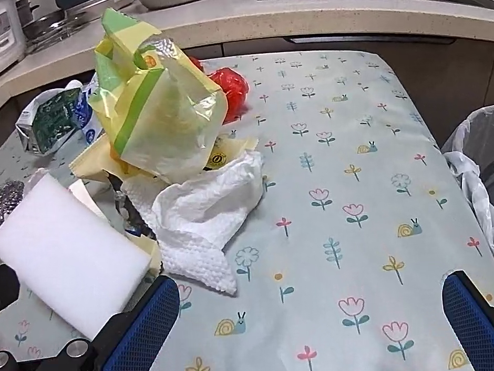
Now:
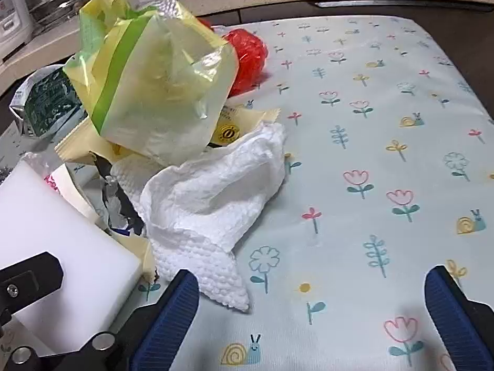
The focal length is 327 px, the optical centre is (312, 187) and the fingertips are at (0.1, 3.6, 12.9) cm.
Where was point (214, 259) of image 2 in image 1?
[210, 254]
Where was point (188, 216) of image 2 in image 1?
[187, 223]
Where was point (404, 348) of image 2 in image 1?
[354, 320]
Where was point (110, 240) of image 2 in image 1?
[125, 240]
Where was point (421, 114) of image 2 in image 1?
[375, 143]
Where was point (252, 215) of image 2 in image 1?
[238, 222]
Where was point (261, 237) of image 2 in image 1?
[245, 240]
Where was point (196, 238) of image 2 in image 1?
[196, 238]
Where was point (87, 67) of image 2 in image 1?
[108, 102]
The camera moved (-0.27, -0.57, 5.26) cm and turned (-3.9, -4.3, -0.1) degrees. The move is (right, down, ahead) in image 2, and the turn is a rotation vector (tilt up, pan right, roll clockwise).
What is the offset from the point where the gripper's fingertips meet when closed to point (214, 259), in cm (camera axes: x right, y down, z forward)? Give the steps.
In image 1: (210, 254)
Lens distortion: small
With the camera's turn undone = (210, 254) rotated by (3.9, 4.3, 0.1) degrees = (237, 230)
Disparity in y = 230 − 259 = -29 px
Pixels from centre = 230 − 187 = 43 px
Depth = (focal length × move down − pixels from centre × move ahead) / disparity = (327 × (-0.57) − 43 × 5.26) / (-29) = (-186.39 − 226.18) / (-29) = -412.57 / (-29) = 14.2 cm
Right of the camera ≈ -4.5 cm
Down from the camera ≈ 3.3 cm
From the fingertips = (right, down, depth) − fingertips = (-4.5, 3.3, 14.2) − (0.1, 3.6, 12.9) = (-4.6, -0.3, 1.3) cm
Would closing now pinch that exact spot? maybe
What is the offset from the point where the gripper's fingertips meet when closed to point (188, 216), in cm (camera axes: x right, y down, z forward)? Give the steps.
In image 1: (187, 223)
Lens distortion: too large to triangulate
Estimated depth ≈ 15.9 cm
Right of the camera ≈ -6.3 cm
Down from the camera ≈ 1.5 cm
From the fingertips = (right, down, depth) − fingertips = (-6.3, 1.5, 15.9) − (0.1, 3.6, 12.9) = (-6.4, -2.1, 3.0) cm
Would closing now pinch that exact spot? no
